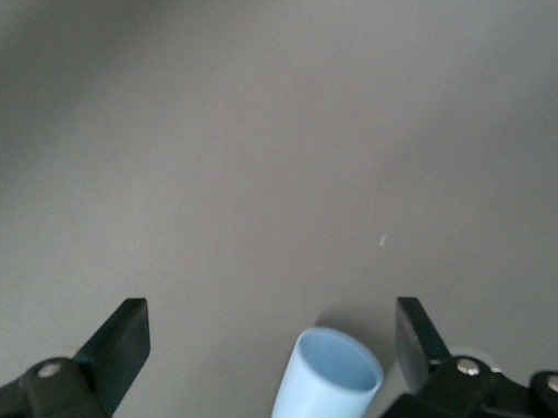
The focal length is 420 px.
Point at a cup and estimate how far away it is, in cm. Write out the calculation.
Position in the image: (312, 393)
Opposite edges: (285, 370), (371, 400)
Apparent size = √((371 − 285)² + (400 − 370)²) = 91 px
Physical size ≈ 7.3 cm
Depth = focal length × physical size / apparent size = 420 × 7.3 / 91 = 33.7 cm
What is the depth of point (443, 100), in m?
0.379
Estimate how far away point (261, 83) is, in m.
0.387
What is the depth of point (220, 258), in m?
0.395
